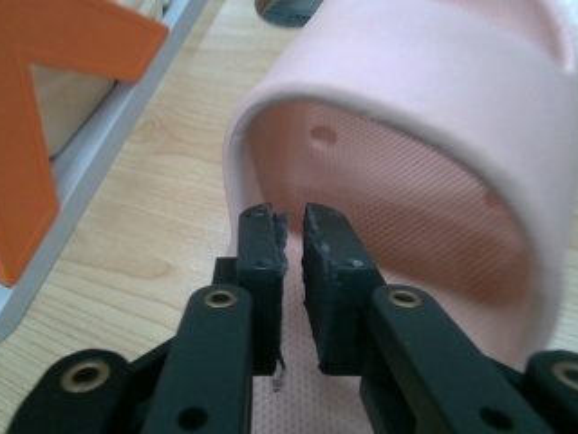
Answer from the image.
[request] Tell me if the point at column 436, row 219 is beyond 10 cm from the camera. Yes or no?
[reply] yes
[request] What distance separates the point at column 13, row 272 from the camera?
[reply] 14.6 cm
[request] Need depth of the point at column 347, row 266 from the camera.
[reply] 7.8 cm
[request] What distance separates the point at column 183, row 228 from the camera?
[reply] 16.6 cm
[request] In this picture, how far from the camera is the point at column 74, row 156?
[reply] 17.4 cm
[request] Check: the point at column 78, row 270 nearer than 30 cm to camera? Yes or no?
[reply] yes
